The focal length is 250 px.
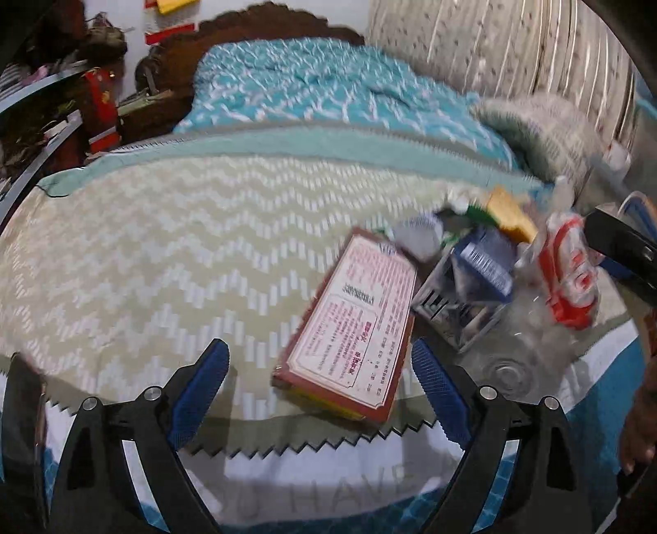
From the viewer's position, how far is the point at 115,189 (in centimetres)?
23.1

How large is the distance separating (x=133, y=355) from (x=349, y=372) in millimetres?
140

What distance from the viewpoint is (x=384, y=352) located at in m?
0.135

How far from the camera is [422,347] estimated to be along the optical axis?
0.106m

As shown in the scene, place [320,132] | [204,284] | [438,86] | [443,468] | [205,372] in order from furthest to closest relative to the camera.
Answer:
[438,86] > [320,132] > [204,284] > [443,468] > [205,372]

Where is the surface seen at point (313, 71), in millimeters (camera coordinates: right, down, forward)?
(-51, -1045, 970)

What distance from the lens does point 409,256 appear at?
18.7 cm

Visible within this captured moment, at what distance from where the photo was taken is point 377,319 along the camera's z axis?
14.7 cm

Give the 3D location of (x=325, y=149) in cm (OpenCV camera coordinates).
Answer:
(0.4, -17.8, 32.1)

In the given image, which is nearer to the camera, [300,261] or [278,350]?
[278,350]

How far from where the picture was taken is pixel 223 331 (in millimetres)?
148

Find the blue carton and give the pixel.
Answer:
[484, 263]

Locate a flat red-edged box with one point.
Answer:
(357, 324)

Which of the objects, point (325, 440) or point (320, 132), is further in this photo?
point (320, 132)

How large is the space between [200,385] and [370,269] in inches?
4.99

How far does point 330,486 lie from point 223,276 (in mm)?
155

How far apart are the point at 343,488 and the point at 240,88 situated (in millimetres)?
922

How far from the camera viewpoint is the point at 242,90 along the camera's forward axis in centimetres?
59.6

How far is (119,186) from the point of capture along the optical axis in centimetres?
23.3

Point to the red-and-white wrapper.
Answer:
[570, 279]
